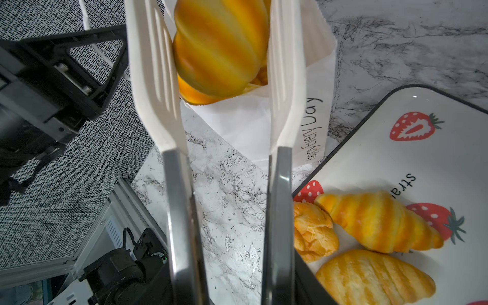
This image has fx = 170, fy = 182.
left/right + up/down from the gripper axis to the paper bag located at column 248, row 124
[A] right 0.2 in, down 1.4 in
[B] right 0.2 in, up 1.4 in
B
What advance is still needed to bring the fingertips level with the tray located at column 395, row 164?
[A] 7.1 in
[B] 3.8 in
A
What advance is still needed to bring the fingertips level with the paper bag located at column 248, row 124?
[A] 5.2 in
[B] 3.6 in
B
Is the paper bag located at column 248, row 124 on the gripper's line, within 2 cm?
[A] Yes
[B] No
B
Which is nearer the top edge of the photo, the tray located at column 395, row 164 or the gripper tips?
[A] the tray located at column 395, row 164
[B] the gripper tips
A
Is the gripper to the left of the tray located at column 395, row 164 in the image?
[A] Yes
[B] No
A
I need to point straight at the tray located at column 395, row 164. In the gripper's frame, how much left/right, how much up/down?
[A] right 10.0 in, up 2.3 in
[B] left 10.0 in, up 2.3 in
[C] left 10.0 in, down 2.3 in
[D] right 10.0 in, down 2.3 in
D
